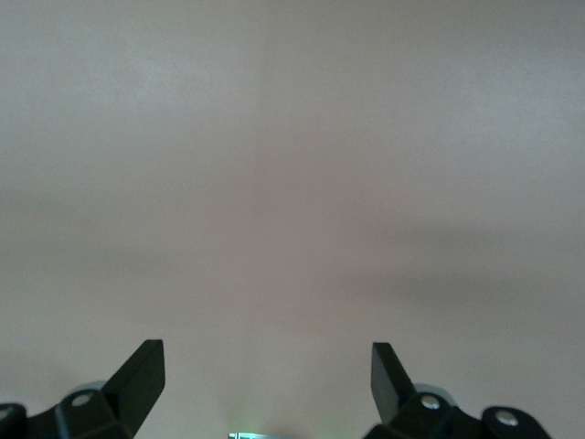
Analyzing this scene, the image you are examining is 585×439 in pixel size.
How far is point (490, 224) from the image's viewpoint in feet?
1.827

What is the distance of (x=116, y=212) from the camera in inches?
22.52

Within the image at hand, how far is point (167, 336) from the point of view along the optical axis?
24.44 inches

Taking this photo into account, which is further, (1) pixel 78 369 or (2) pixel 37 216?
(1) pixel 78 369

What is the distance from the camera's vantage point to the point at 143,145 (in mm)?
546

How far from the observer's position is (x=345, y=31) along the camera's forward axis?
1.643 feet

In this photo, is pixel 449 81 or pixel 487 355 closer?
pixel 449 81

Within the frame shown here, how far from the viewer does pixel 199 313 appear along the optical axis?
609mm

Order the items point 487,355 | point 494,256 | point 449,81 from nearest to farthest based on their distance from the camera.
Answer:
point 449,81 → point 494,256 → point 487,355

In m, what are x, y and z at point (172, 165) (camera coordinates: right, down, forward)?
(-0.192, -0.086, 0.552)

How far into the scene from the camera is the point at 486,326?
595 mm

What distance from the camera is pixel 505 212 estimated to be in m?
0.552

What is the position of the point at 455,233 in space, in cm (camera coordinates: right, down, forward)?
(25.6, 2.0, 56.2)

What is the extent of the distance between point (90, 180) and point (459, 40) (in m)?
0.597

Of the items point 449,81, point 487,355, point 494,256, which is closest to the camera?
point 449,81

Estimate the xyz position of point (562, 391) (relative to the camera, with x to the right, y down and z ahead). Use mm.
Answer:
(471, 300, 617)

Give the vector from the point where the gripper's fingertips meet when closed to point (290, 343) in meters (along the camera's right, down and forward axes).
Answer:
(0.003, 0.154, 0.452)

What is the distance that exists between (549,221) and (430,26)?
35.2 centimetres

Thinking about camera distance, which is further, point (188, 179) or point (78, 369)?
point (78, 369)

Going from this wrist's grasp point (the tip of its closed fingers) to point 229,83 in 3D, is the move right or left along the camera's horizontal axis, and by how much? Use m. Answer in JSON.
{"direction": "left", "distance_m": 0.085}

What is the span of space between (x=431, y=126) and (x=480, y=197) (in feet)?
0.444

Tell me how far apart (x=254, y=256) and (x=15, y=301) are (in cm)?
43.4

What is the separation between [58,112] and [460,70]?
23.87 inches

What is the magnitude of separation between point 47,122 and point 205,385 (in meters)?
0.513

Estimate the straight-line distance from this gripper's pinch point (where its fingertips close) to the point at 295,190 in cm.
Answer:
40.5

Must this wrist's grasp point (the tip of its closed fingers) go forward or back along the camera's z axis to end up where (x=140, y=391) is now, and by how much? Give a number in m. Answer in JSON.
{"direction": "back", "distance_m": 0.036}

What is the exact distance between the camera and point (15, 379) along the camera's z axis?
65.1 cm
